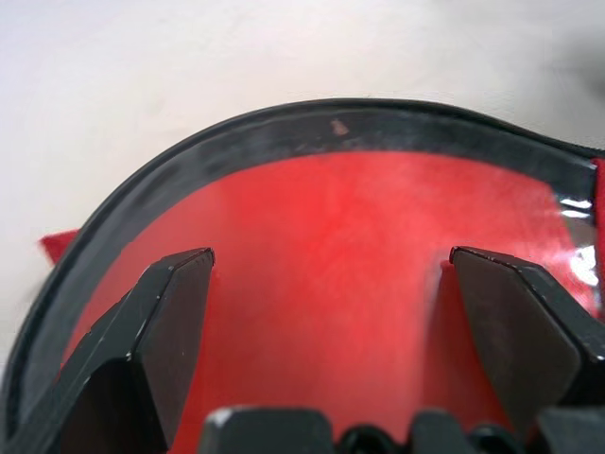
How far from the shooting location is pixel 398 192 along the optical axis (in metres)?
0.121

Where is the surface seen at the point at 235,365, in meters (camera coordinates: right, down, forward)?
(-0.018, 0.036, 0.097)

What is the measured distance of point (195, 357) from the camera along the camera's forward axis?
87mm

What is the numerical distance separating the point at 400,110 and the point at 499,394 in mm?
98

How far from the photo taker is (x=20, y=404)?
0.313 feet

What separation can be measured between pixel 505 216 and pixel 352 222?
4.7 cm

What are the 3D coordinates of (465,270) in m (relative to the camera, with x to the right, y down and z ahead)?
(0.042, 0.011, 0.098)

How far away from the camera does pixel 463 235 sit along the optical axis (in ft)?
0.364

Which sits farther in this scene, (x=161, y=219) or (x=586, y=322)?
(x=161, y=219)

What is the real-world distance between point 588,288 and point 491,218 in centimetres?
3.2

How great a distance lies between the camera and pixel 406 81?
0.575ft

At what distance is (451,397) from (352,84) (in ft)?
0.461

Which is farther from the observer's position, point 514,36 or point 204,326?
point 514,36

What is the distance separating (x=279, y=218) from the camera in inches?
4.66

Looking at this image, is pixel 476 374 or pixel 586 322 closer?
pixel 586 322

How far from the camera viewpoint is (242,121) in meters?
0.142

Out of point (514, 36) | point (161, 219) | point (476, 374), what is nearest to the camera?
point (476, 374)

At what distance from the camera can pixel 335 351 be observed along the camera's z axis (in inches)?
3.82

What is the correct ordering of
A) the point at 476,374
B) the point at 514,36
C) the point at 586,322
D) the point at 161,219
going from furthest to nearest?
the point at 514,36
the point at 161,219
the point at 476,374
the point at 586,322

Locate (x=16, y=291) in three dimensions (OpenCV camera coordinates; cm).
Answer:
(-9.9, 2.2, 12.7)

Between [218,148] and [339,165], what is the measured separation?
45 millimetres

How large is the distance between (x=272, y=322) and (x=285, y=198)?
1.63 inches

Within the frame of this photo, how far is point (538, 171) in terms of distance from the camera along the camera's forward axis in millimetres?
123
